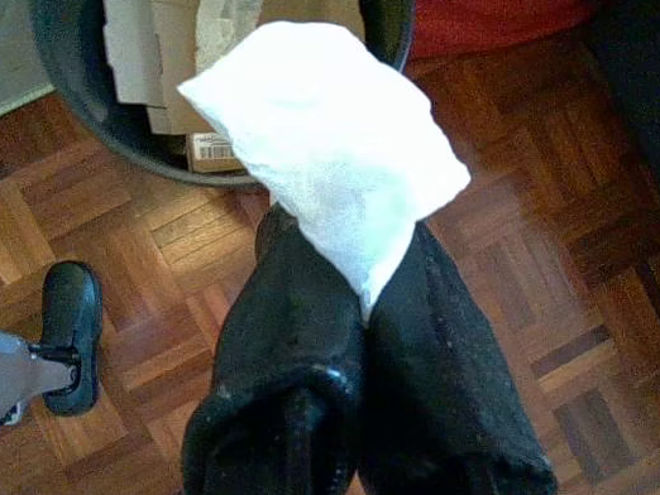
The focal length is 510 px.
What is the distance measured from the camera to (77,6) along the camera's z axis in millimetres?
447

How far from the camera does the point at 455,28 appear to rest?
0.655 metres

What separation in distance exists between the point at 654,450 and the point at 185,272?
68.8 cm

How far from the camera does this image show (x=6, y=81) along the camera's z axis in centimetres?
59.7

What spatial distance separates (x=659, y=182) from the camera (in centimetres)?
70.1

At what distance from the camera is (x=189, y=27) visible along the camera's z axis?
0.510 m

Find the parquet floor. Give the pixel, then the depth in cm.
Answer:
(526, 315), 70.7 cm

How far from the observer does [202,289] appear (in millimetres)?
668

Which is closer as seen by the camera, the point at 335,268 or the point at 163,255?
the point at 335,268

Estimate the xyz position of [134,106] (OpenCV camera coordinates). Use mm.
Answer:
(-197, -142, 512)

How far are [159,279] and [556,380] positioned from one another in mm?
559

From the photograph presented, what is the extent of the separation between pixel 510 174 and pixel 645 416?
1.263 feet

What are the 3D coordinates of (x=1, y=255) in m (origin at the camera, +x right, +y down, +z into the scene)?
(-0.431, 0.011, 0.660)

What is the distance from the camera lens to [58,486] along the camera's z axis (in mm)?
655

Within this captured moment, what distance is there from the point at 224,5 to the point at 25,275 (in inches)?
16.98

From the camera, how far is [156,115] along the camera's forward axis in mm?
505
